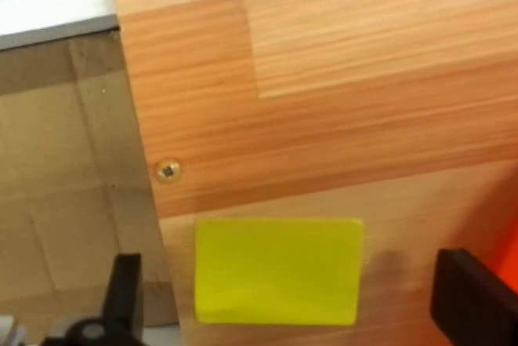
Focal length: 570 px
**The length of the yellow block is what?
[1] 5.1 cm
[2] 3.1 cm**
[1]

